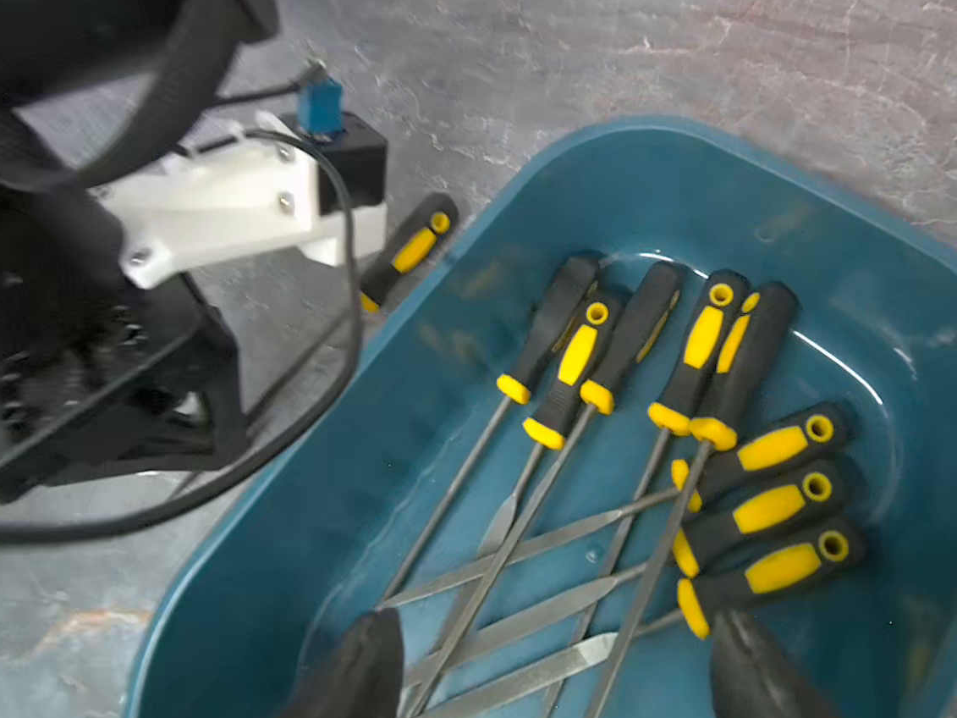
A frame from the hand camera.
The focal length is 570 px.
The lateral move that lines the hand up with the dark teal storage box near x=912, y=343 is 4.4 inches right.
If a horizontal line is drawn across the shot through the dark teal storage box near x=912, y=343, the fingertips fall below it.
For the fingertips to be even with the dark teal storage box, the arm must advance 3.7 inches.
